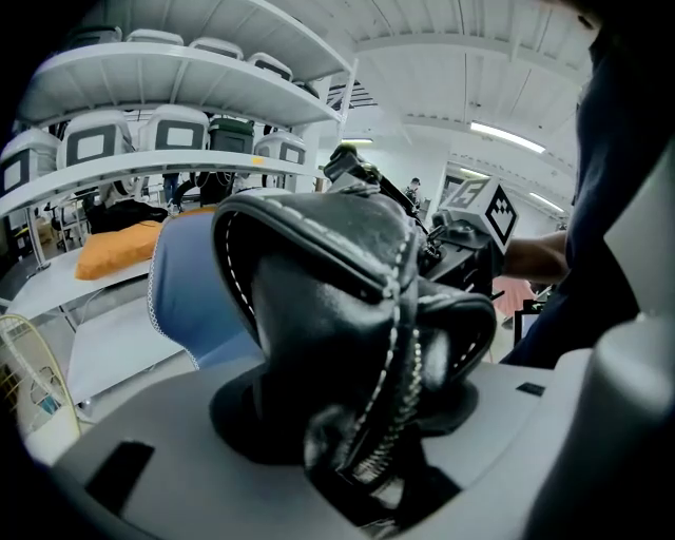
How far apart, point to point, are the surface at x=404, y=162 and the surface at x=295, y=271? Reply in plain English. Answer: The distance is about 520 centimetres.
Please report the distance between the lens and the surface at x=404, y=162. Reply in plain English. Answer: 384 centimetres from the camera.
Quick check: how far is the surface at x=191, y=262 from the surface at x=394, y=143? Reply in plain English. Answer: Just about 530 centimetres.
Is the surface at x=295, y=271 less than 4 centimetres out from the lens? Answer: no
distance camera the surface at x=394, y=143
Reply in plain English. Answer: Roughly 371 centimetres.
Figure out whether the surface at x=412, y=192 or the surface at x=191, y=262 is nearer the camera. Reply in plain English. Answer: The surface at x=191, y=262 is nearer.
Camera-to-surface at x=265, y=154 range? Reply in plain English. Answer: Depth: 87 centimetres.
